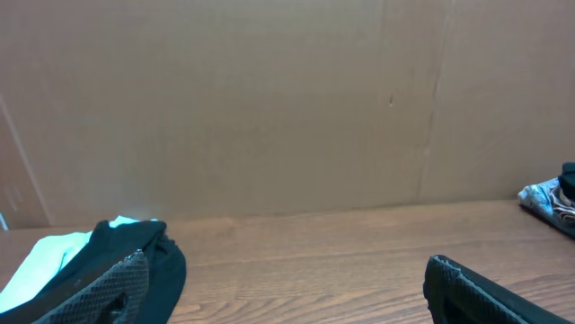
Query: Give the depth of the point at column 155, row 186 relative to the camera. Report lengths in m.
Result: 0.598
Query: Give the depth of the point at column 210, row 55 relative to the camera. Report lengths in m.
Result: 0.511
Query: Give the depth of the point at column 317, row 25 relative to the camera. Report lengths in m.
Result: 0.513
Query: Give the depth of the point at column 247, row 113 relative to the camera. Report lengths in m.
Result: 0.560
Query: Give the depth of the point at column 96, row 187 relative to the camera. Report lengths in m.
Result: 0.586
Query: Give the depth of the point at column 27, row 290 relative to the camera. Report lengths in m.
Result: 0.415
